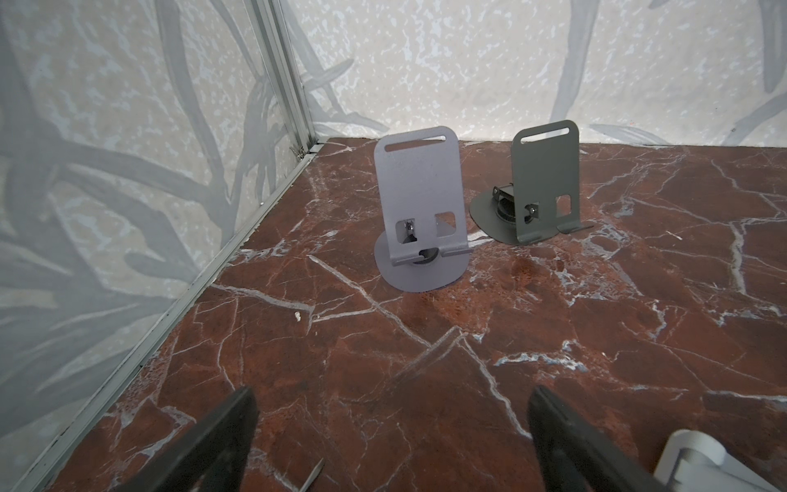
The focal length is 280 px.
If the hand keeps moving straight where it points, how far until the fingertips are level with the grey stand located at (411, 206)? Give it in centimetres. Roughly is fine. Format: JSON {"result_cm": 12}
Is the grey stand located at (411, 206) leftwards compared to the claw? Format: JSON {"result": false}
